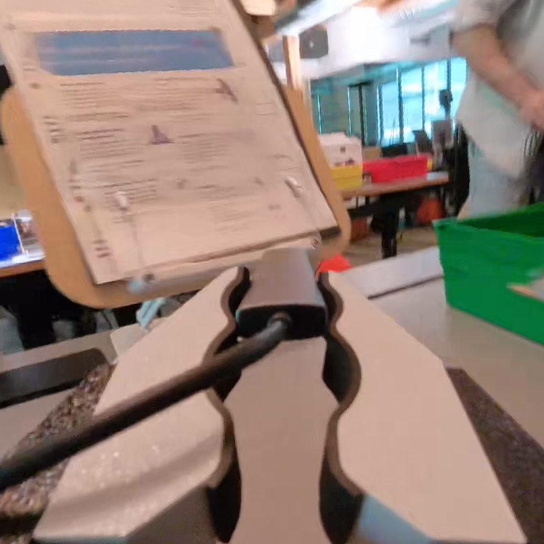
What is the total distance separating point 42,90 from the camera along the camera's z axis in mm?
467

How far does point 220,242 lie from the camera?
0.476m

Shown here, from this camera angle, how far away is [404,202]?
7.806 feet

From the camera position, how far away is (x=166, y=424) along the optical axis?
7.9cm

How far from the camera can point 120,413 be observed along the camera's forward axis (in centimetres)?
8.0

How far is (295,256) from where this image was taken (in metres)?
0.154

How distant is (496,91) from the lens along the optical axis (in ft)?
4.355

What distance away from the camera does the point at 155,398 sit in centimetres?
8.5
